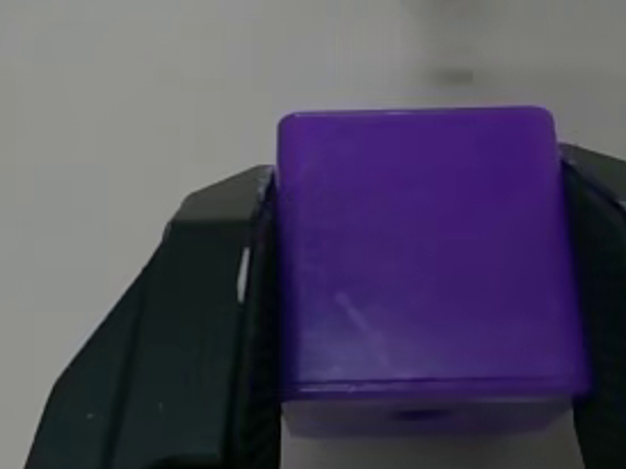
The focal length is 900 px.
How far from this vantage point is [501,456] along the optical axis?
0.098m

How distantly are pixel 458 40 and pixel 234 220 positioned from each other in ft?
0.186

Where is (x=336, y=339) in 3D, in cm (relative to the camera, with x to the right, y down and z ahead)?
(0.2, 0.9, 8.1)

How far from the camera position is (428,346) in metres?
0.080

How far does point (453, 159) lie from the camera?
0.088 m

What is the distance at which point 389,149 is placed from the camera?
8.9 centimetres

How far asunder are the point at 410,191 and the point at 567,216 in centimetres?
1.5

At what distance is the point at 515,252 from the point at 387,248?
0.012 meters

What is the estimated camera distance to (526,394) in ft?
0.263

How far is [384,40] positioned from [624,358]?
0.207 feet

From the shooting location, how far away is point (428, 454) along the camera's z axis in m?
0.099

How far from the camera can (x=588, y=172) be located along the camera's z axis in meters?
0.084

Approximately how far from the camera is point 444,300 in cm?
8.2

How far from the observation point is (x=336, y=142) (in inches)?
3.54

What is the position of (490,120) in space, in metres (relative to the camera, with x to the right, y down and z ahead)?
(0.018, -0.012, 0.089)

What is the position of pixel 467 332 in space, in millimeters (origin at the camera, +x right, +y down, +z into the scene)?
(14, 8, 81)

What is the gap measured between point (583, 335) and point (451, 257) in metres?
0.014
